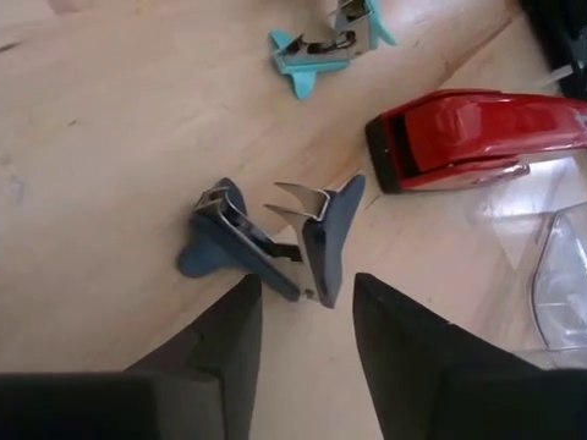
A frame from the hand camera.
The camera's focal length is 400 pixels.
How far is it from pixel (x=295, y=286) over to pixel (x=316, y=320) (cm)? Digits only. 2.1
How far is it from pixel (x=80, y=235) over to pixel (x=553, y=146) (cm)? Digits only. 22.1
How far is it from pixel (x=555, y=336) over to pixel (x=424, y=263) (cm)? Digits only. 16.7
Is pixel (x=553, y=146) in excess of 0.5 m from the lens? no
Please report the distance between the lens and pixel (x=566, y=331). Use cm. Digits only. 31.4
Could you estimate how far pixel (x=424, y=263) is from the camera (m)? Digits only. 0.208
